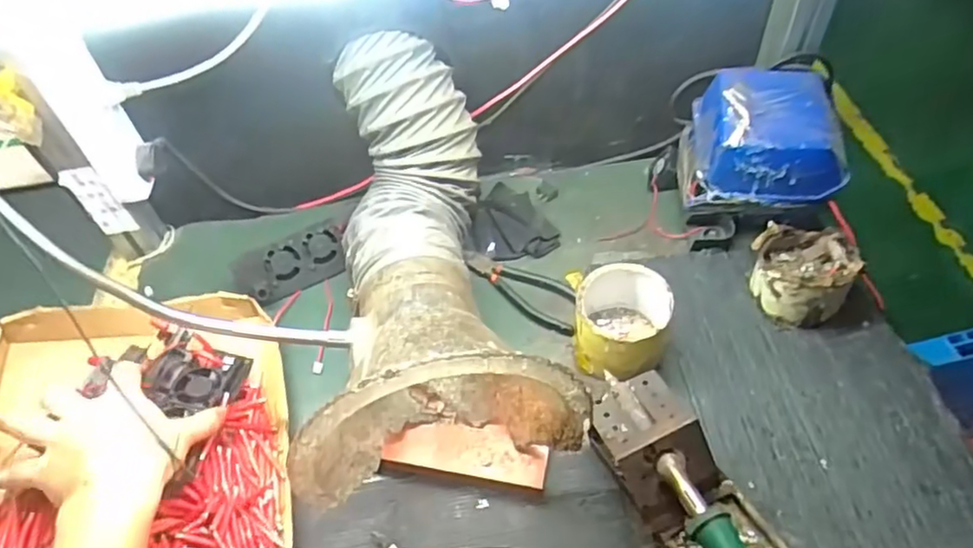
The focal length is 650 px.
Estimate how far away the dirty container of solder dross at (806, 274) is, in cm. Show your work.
Endpoints: (750, 273), (859, 273)
Real size ≈ 10.3 cm
Size in the image = 859 - 750 = 109 px
Distance from the camera = focal length × real size / size in the image = 650 × 10.3 / 109 = 61.4 cm
